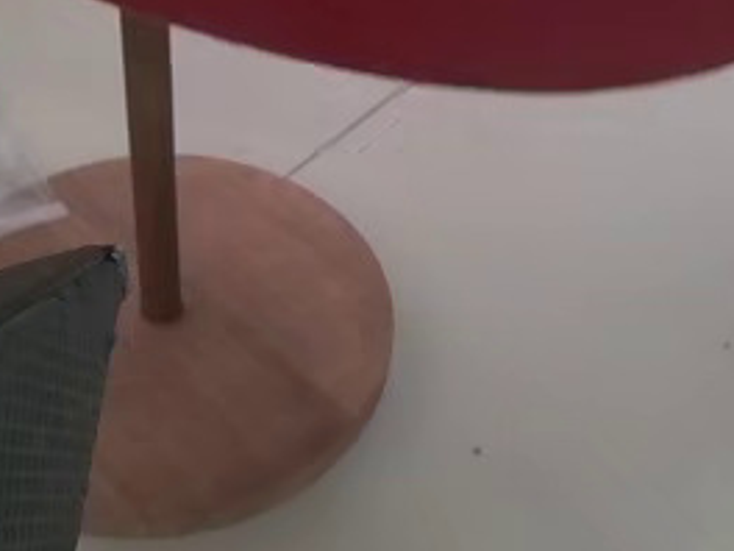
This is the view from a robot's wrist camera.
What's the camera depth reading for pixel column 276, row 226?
34.3 centimetres
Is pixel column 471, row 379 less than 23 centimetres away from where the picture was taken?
nope
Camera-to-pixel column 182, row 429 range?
29.0 centimetres
